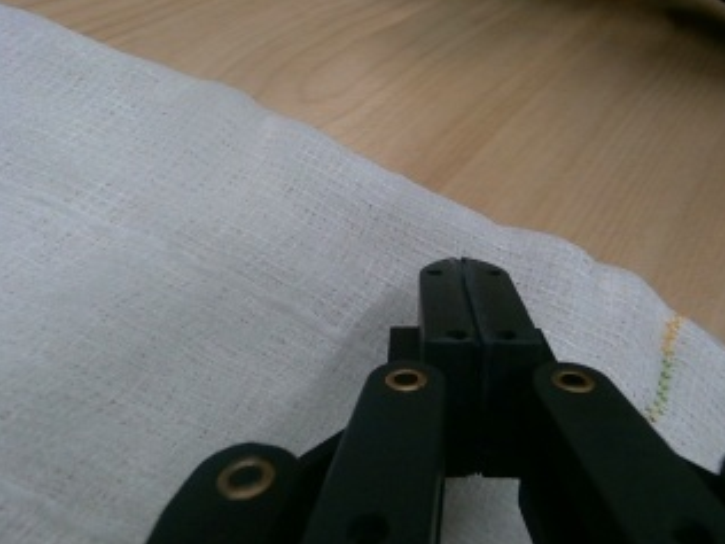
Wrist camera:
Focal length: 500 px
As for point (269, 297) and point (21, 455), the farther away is point (269, 297).
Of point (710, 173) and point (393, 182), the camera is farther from point (710, 173).
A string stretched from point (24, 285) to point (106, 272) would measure 0.016 m.
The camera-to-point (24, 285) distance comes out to 0.114 m.
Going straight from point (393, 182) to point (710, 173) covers 0.118 m.
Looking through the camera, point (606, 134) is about 0.168 m away.
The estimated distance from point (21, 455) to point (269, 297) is 0.054 m.
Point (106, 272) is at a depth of 0.118 m.
